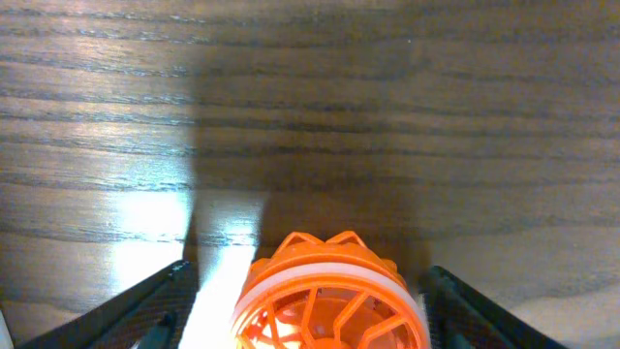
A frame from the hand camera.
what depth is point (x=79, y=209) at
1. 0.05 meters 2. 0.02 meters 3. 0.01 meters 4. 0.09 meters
4. 0.09 meters
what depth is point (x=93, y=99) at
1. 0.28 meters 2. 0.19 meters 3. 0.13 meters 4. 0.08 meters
4. 0.08 meters
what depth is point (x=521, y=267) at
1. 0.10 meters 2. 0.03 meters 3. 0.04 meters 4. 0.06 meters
1. 0.10 meters
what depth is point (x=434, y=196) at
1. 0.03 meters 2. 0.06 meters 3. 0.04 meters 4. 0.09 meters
4. 0.09 meters
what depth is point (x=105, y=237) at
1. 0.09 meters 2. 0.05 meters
1. 0.09 meters
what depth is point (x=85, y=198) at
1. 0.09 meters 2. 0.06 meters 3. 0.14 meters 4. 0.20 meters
1. 0.09 meters
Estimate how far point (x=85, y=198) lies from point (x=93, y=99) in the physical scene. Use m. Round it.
0.03 meters
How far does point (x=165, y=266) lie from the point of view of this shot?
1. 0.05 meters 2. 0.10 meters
2. 0.10 meters
